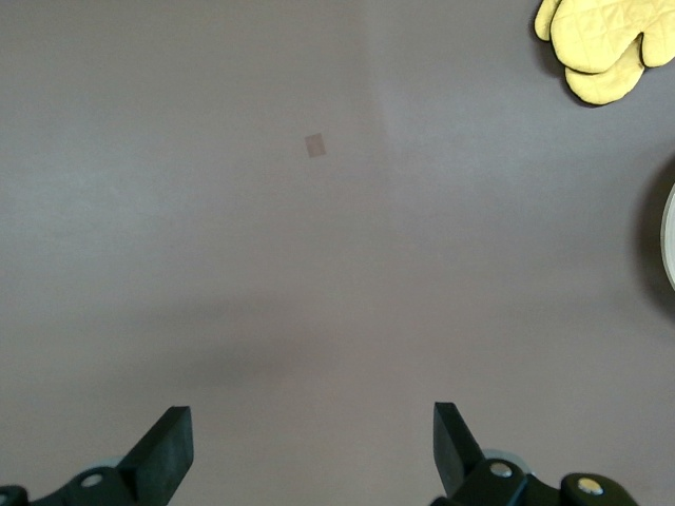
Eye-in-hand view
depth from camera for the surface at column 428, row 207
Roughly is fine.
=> ~0.58 m
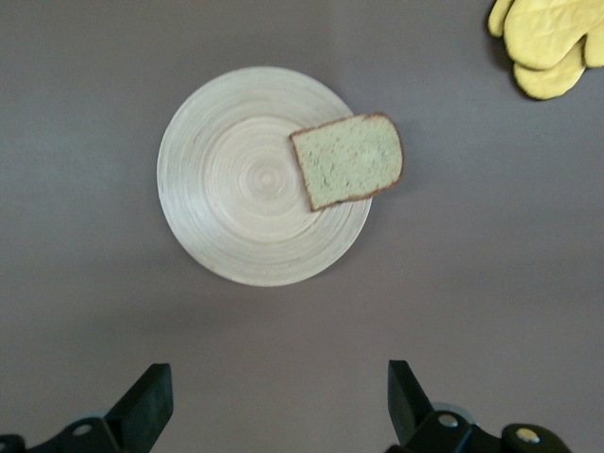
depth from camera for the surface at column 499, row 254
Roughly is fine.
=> ~0.57 m
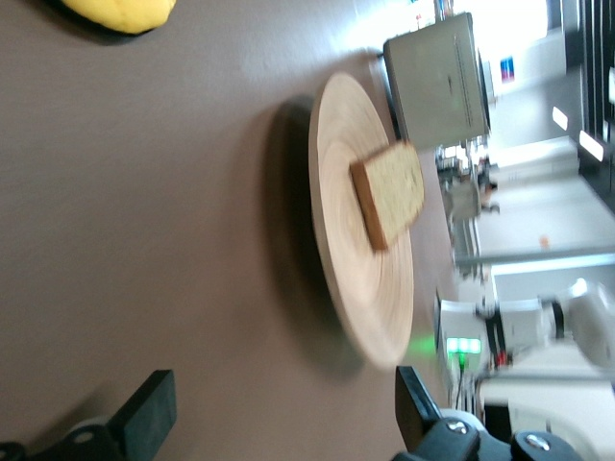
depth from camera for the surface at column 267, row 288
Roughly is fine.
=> ~0.26 m
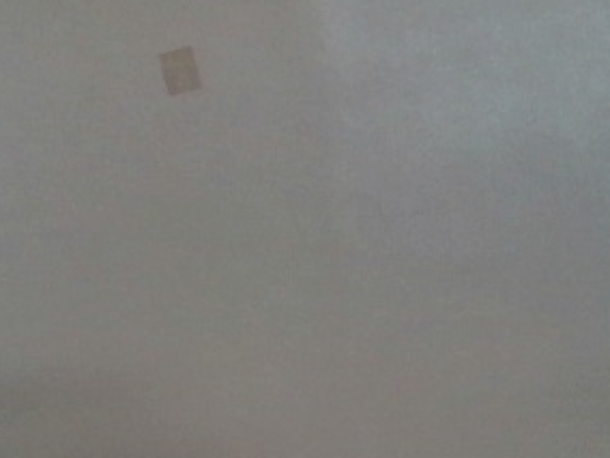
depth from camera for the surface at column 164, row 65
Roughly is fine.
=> ~0.58 m
